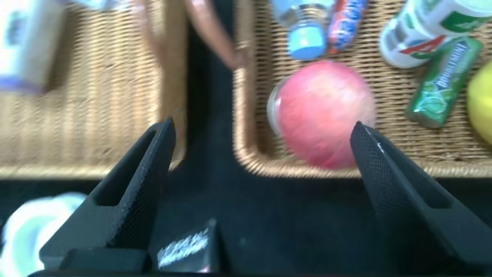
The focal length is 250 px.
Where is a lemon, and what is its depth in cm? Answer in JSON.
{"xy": [480, 108], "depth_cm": 19.8}
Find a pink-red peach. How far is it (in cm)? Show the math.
Position in the image: (323, 111)
Edge pixels: (299, 159), (343, 65)
Span in the image = sqrt((343 - 299)^2 + (159 - 65)^2) = 104 px
Actual span ≈ 6.9 cm
Depth = focal length * actual span / span in the image = 250 * 6.9 / 104 = 16.6 cm
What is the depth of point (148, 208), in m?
0.092
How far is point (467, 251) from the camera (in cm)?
6.5
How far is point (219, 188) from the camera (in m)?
0.264
